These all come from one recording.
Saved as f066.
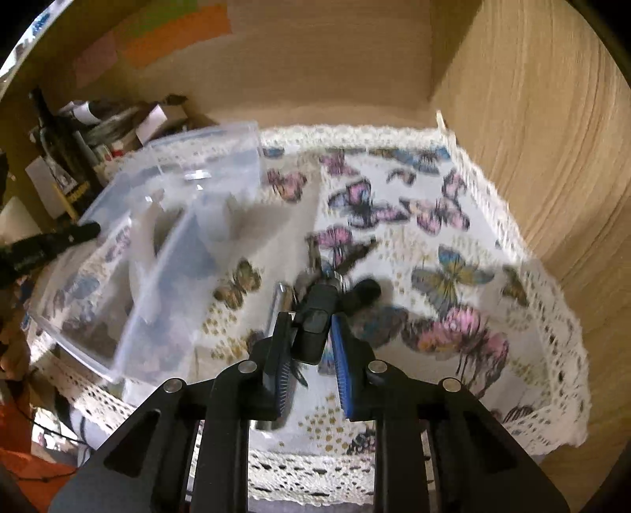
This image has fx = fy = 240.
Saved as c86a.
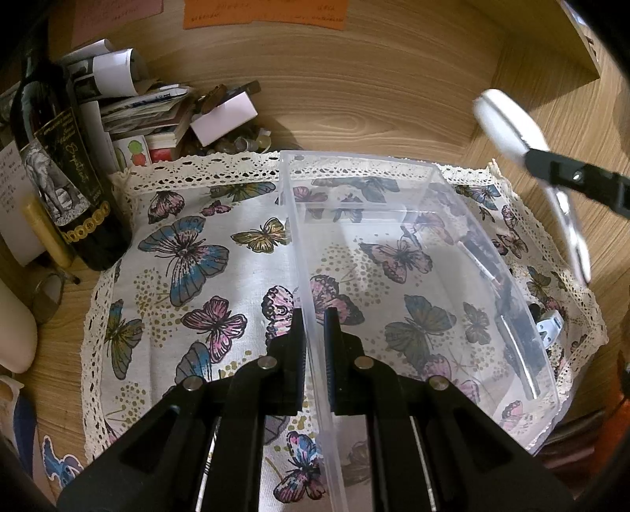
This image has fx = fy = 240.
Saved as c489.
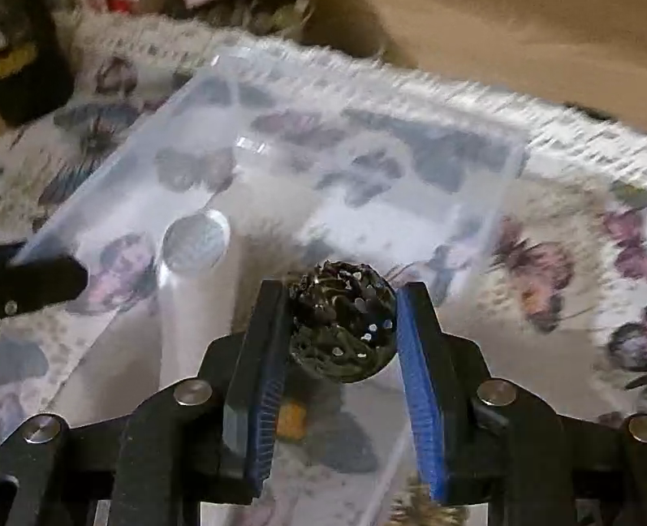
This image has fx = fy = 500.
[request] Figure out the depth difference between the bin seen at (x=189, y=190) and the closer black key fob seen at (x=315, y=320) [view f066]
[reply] 0.161 metres
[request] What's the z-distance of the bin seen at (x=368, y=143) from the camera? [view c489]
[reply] 0.299 metres
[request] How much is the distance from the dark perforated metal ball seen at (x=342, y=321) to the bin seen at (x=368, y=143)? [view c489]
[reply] 0.192 metres
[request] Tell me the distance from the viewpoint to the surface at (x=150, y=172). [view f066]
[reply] 0.321 metres
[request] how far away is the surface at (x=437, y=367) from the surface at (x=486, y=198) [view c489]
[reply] 0.207 metres
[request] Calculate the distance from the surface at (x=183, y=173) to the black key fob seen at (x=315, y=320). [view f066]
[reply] 0.313 metres
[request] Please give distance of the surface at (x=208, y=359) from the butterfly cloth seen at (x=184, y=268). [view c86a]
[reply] 0.085 metres
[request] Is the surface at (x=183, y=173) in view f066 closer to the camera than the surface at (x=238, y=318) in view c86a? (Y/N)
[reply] N
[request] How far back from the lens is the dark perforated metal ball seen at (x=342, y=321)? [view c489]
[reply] 0.130 metres
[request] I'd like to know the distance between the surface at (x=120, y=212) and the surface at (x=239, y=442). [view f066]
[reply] 0.370 metres
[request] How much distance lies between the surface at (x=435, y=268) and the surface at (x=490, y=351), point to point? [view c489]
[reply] 0.053 metres
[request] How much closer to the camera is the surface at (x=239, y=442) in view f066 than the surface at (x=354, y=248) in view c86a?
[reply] 0.186 metres
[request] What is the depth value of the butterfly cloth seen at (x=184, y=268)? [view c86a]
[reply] 0.189 metres
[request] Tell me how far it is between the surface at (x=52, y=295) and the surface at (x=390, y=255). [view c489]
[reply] 0.164 metres
